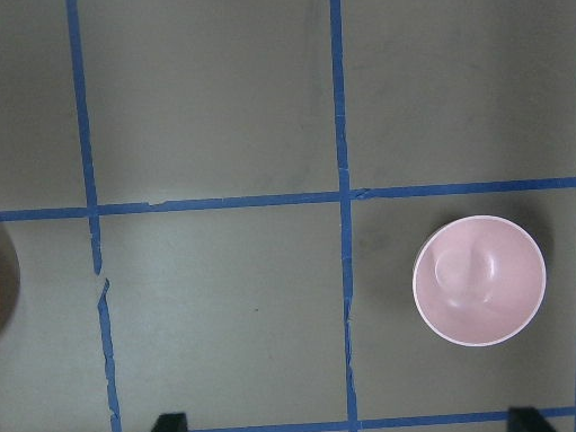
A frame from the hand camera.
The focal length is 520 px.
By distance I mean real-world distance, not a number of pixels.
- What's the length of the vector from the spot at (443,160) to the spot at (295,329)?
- 22.0 centimeters
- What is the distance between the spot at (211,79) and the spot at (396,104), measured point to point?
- 17.4 centimeters
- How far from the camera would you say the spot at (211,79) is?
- 49.3 centimeters
